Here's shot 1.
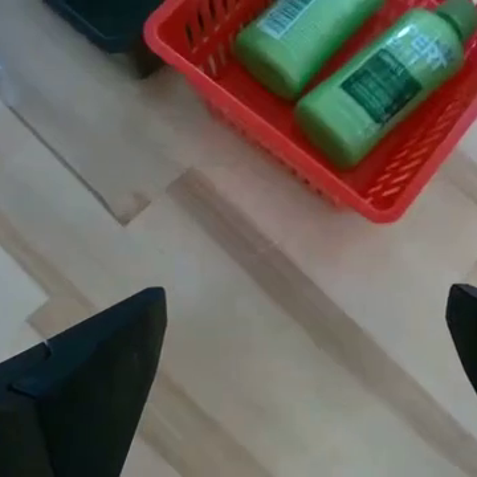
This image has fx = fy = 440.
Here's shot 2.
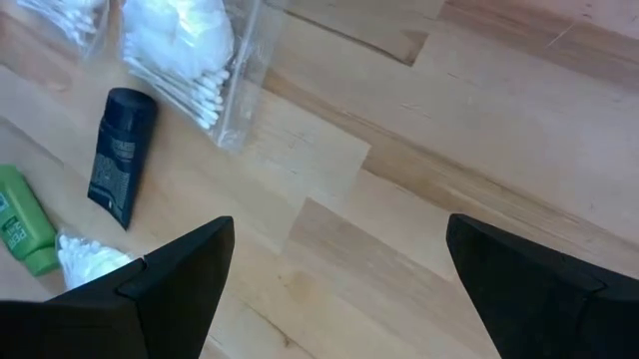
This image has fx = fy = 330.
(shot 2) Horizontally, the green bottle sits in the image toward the left.
